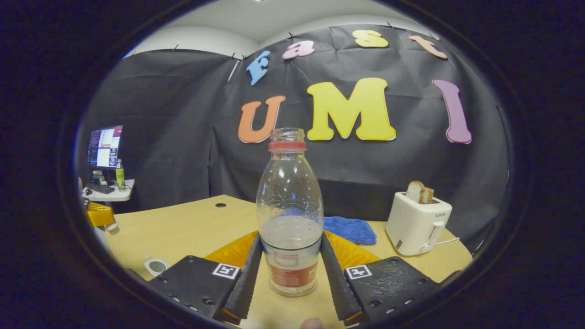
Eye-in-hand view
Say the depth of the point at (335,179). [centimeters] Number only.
59.6
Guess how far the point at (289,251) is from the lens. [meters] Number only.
0.111
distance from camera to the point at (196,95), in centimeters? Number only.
85.2
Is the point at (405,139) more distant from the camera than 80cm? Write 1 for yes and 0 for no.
0
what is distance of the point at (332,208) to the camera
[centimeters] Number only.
61.9
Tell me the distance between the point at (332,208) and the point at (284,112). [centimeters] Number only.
59.0
